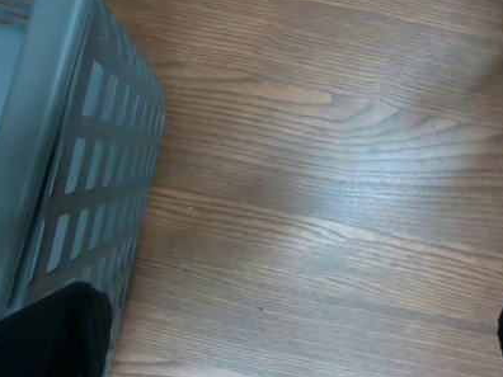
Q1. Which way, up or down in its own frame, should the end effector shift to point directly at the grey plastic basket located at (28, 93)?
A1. up

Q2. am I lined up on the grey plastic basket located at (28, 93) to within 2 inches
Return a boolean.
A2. false

